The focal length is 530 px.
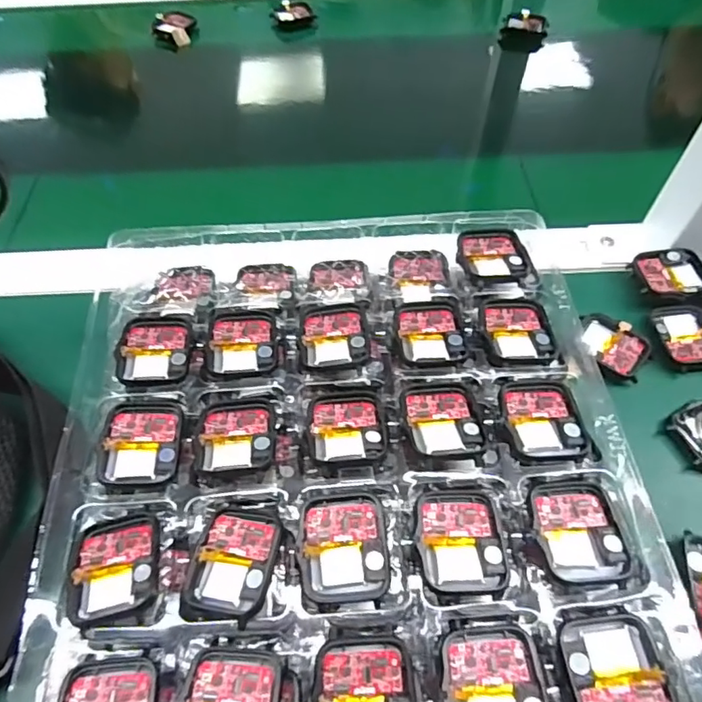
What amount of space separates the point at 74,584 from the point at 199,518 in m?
0.056

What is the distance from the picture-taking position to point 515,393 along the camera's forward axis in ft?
0.903

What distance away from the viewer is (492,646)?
211 millimetres

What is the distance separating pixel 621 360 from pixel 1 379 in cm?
36.2

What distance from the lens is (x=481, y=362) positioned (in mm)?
292

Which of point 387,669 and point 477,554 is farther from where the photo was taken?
point 477,554

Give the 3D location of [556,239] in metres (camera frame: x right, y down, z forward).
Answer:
(0.153, -0.083, 0.404)

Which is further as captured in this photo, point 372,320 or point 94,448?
point 372,320

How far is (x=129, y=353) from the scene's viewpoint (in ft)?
0.932

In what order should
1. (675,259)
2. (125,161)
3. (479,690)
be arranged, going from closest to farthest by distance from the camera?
1. (479,690)
2. (675,259)
3. (125,161)

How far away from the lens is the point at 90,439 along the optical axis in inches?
10.03

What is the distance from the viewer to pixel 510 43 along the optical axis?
58.6 centimetres

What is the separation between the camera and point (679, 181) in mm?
364

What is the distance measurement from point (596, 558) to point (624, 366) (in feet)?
0.468

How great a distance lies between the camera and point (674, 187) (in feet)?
1.208

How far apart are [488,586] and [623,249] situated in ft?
0.899

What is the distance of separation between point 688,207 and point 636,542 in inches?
9.10

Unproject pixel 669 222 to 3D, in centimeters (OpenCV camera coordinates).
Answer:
(21.9, -8.8, 37.6)

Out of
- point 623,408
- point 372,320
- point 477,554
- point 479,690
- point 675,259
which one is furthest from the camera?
point 675,259

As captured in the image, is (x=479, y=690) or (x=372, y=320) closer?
(x=479, y=690)

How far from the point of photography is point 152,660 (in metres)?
0.207

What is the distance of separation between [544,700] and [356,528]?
9.3 centimetres

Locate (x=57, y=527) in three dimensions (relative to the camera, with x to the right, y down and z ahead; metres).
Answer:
(-0.129, 0.078, 0.231)
